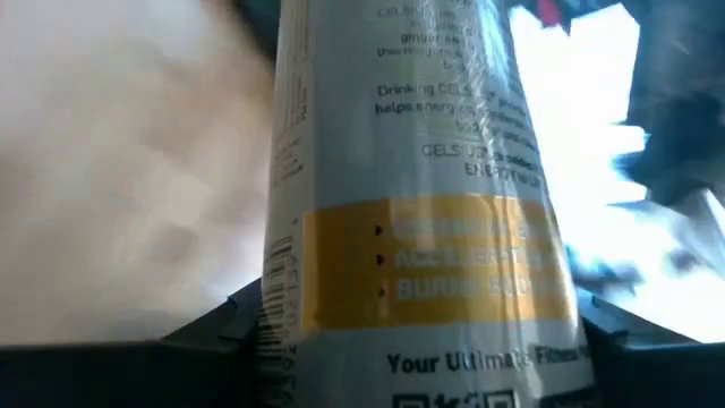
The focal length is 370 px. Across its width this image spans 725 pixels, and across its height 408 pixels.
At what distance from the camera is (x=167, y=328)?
0.875ft

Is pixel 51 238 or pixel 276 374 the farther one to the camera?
pixel 51 238

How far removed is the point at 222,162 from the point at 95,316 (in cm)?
16.3

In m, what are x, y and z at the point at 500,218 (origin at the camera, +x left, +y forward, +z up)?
(-0.021, 0.059, -0.002)

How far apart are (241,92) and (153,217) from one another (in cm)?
17.0

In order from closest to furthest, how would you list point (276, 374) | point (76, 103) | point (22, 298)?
point (276, 374), point (22, 298), point (76, 103)

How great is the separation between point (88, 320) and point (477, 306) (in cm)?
25.6

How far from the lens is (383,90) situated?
63 mm

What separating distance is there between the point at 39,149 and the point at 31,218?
0.131 feet

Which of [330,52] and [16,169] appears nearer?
[330,52]

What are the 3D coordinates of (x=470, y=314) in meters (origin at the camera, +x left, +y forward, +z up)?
(-0.014, 0.052, -0.016)

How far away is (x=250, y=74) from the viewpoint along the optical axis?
397mm

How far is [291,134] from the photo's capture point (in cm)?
6.9

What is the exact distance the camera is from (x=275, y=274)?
0.216ft

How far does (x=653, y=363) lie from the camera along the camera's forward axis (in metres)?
0.051

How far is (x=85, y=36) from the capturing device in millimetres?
240

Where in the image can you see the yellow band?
(342, 272)

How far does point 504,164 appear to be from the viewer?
6.4 centimetres
